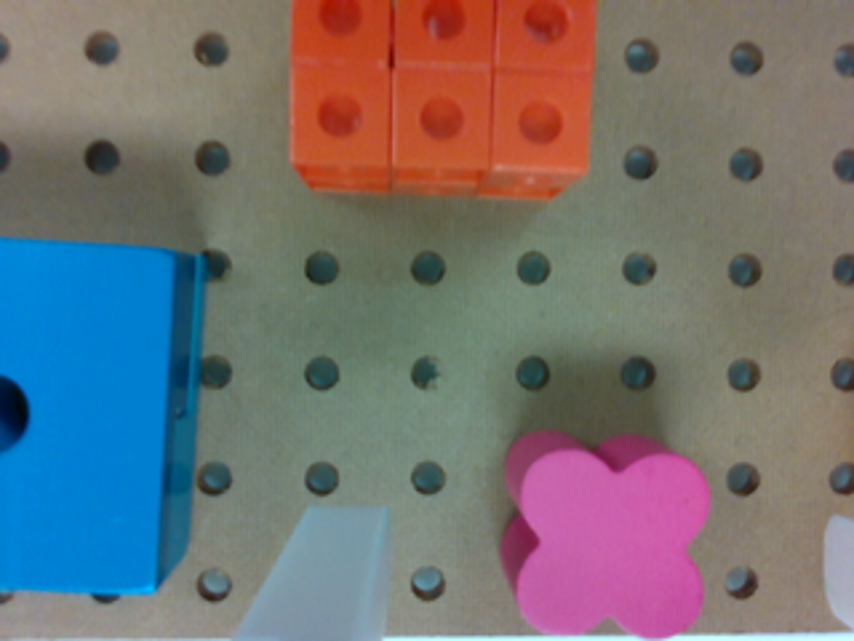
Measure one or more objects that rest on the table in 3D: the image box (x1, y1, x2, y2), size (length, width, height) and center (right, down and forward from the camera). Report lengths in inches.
1. orange cube block: [392, 69, 491, 195], [0.8, 0.7, 1.5], [0.1, -1.5, 6.9] in
2. orange cube block: [291, 64, 392, 192], [0.8, 0.7, 1.5], [-0.7, -1.5, 6.9] in
3. orange cube block: [478, 72, 592, 198], [0.8, 0.7, 1.5], [0.8, -1.5, 6.9] in

